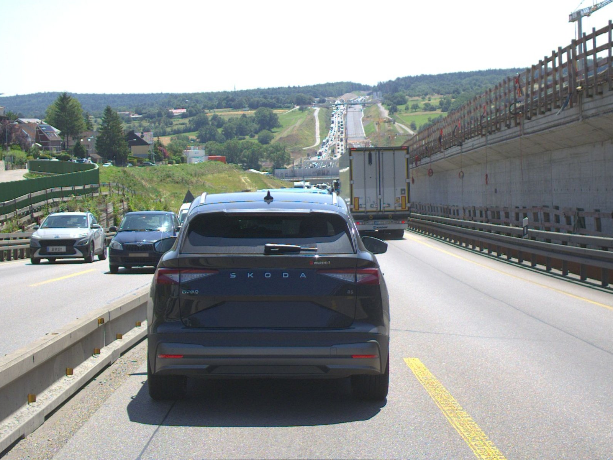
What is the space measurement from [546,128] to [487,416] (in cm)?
3726

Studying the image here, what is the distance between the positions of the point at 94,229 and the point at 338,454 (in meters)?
31.6

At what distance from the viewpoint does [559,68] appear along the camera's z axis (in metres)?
42.5

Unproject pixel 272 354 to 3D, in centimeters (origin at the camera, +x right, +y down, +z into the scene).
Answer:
(-23, 84, 891)

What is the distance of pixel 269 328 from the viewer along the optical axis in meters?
8.89

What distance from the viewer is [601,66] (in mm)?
36218

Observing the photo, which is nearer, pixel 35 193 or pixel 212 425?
pixel 212 425

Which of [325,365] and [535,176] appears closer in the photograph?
[325,365]

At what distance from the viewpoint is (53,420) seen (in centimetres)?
901

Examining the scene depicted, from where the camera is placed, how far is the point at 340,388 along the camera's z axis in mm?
9311

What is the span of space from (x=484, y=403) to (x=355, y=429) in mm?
1622

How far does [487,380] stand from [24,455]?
481 centimetres

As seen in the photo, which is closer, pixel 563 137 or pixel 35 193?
pixel 563 137

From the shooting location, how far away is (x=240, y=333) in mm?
8889

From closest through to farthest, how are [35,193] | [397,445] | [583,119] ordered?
[397,445] → [583,119] → [35,193]

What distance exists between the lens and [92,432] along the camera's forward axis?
8822mm

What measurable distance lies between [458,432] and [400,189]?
4776 centimetres

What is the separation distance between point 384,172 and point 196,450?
4847 centimetres

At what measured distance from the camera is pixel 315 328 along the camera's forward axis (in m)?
8.79

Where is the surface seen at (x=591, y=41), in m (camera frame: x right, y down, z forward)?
(8.04, -5.28, 37.07)

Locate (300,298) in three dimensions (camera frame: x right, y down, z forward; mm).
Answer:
(-40, 464, 8905)

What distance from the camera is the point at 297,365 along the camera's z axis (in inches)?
347

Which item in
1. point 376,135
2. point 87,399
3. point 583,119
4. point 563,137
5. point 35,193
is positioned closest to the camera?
point 87,399
